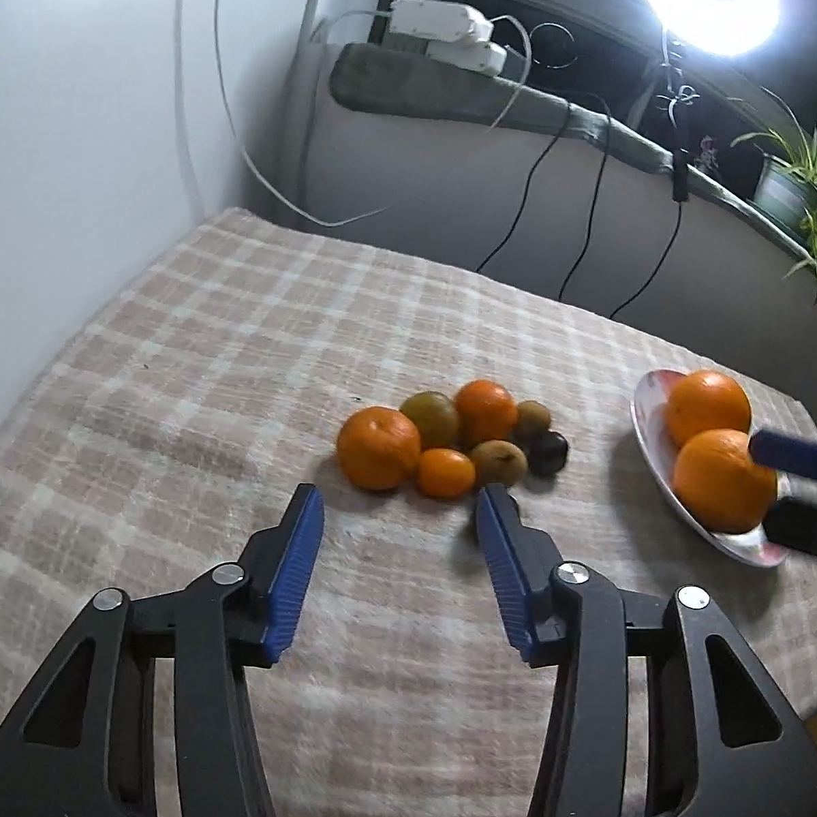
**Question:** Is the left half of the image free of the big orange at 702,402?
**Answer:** yes

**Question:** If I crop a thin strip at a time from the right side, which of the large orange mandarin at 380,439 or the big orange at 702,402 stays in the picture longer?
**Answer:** the large orange mandarin

